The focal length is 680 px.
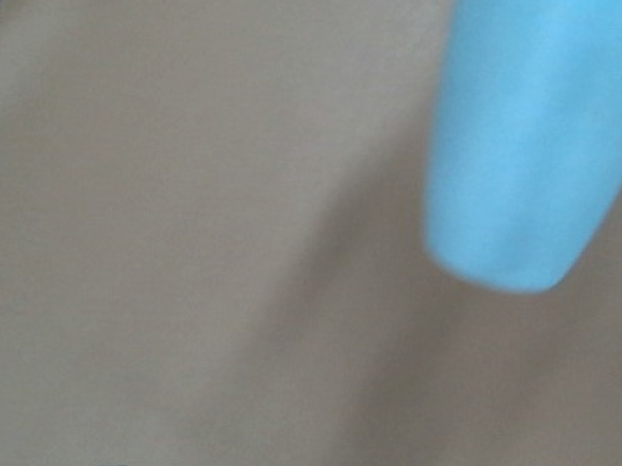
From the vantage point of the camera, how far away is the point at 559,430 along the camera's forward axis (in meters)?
0.61

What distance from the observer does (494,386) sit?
0.61m

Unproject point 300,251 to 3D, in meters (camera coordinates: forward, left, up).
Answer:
(0.638, 0.009, -0.018)

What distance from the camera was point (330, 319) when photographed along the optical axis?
62.8 cm

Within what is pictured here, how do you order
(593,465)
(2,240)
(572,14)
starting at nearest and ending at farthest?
(572,14) < (593,465) < (2,240)

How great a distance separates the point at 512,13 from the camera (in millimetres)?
298

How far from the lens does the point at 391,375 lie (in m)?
0.62

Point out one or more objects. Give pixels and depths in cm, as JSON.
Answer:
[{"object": "cup", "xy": [559, 116], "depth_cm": 30.1}]

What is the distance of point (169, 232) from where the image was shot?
64.3 centimetres

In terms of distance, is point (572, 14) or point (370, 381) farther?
point (370, 381)

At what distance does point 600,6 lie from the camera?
0.920 feet

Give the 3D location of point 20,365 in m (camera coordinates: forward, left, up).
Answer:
(0.627, 0.259, -0.119)

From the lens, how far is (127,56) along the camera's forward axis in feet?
2.20

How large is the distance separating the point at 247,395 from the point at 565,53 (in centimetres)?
43.2

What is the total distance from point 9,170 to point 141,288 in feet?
0.54

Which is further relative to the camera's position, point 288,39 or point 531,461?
point 288,39

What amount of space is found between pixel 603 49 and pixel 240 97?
0.42 meters

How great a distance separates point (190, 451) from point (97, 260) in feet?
0.63
